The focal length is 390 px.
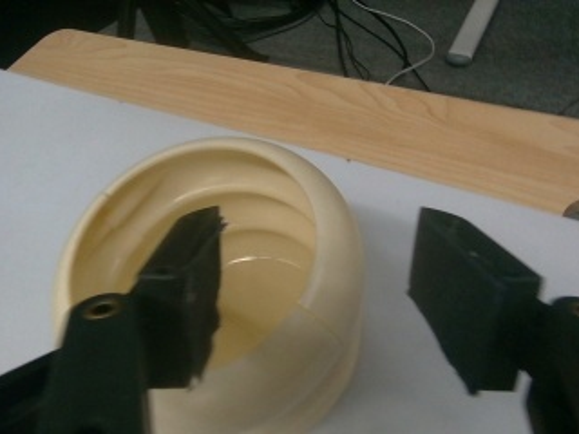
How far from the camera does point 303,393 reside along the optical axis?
0.366 feet

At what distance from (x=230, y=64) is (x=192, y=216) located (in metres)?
0.300

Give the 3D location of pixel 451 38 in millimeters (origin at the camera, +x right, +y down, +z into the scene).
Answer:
(520, -573, 1273)

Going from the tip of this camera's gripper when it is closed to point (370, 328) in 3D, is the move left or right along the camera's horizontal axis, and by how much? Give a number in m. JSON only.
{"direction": "right", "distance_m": 0.034}

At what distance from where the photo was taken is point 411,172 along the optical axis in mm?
268

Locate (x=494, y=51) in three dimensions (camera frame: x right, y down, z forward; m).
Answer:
(0.624, -0.504, 1.208)

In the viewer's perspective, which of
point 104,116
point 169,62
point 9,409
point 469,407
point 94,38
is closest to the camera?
point 9,409

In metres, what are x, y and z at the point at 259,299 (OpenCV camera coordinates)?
(-0.016, 0.043, 0.203)

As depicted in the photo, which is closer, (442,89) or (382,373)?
(382,373)

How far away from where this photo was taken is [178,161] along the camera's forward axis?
5.86 inches

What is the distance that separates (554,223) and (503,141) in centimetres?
7.9

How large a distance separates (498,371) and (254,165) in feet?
0.335

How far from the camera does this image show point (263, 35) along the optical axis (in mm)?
1446

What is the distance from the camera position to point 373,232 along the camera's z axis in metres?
0.224

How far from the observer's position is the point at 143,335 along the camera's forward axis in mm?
69

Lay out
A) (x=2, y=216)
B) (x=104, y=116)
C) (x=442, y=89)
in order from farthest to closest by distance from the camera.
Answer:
1. (x=442, y=89)
2. (x=104, y=116)
3. (x=2, y=216)

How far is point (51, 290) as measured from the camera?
0.767 ft

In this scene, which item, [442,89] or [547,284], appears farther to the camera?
[442,89]

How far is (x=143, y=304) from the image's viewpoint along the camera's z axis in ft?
0.229

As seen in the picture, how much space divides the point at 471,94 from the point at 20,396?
126.2cm

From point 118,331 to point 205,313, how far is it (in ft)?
0.073

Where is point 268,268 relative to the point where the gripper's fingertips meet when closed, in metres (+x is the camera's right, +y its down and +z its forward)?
(-0.017, 0.021, 0.098)

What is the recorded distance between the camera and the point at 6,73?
374 mm

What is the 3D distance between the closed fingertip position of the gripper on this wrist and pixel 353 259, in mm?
15

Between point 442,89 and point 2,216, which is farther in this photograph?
point 442,89

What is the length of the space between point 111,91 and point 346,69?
104.6 centimetres

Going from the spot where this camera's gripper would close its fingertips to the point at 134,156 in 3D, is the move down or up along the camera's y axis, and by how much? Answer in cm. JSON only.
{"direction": "up", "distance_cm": 5.1}
